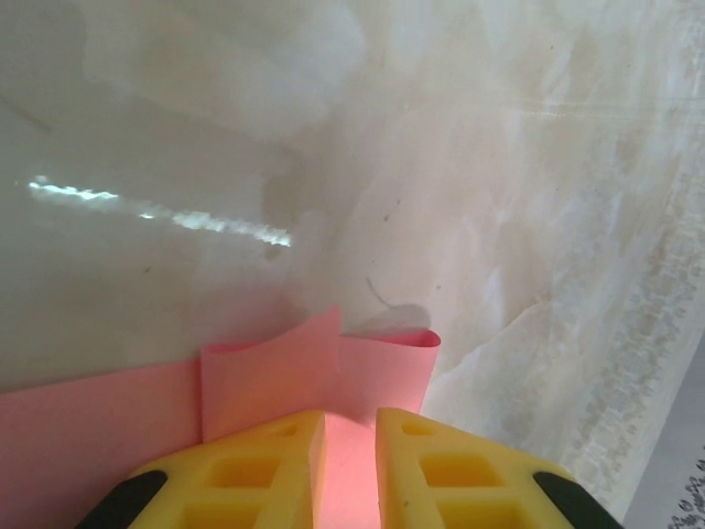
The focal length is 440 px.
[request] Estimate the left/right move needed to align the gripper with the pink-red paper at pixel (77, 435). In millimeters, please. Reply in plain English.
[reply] Lining my fingers up with the pink-red paper at pixel (77, 435) takes a sideways move of 38mm to the left.
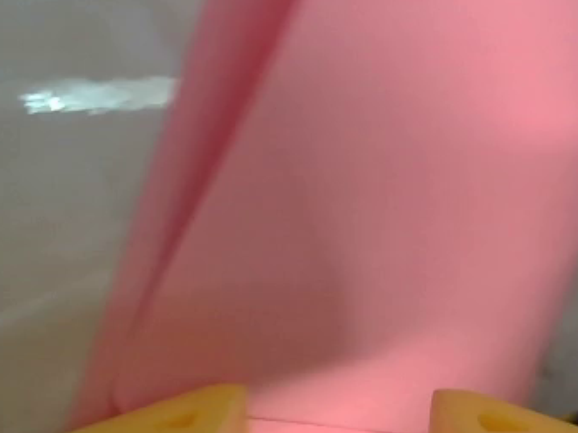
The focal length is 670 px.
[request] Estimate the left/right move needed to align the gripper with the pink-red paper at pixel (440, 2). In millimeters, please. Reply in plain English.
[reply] Lining my fingers up with the pink-red paper at pixel (440, 2) takes a sideways move of 16mm to the right.
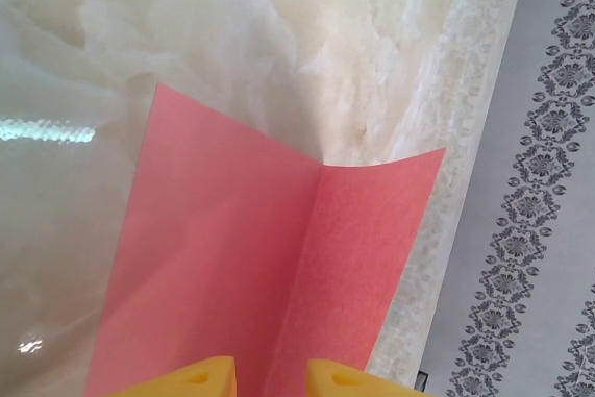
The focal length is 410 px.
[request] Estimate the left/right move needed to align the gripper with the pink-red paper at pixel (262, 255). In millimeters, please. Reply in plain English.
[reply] Lining my fingers up with the pink-red paper at pixel (262, 255) takes a sideways move of 4mm to the left.
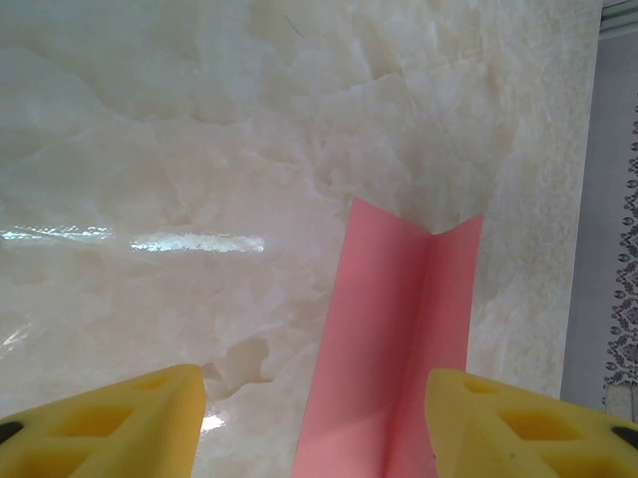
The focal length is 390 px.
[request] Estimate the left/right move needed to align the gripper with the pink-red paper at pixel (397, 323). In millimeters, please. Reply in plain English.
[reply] Lining my fingers up with the pink-red paper at pixel (397, 323) takes a sideways move of 59mm to the right.
